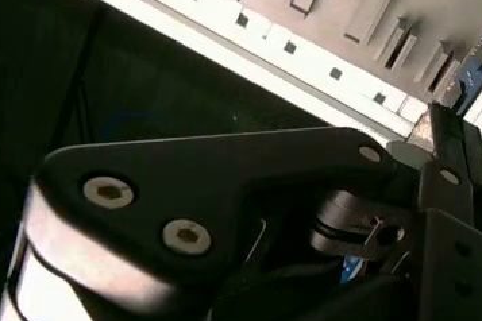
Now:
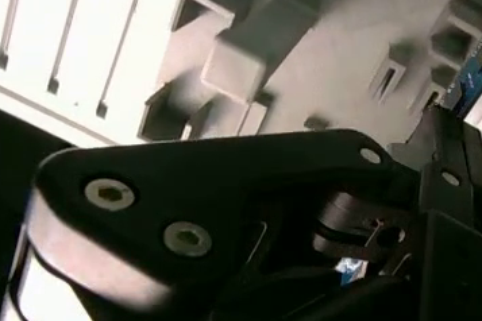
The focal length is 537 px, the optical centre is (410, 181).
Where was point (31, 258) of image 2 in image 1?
on the gripper
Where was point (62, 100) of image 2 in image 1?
out of view
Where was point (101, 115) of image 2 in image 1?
out of view
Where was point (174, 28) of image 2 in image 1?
out of view
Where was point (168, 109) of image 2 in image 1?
out of view
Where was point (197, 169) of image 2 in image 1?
on the gripper
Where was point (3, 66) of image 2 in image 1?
out of view
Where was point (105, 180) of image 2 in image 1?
on the gripper
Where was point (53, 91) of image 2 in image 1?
out of view
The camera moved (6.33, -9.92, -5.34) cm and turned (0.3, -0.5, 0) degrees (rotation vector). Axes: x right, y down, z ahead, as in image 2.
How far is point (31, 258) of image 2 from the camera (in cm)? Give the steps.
In image 1: it moves with the camera, so can't triangulate
Estimated depth ≈ 7.6 cm
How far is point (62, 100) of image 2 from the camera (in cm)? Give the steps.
In image 1: out of view, so can't triangulate
Estimated depth ≈ 43.2 cm
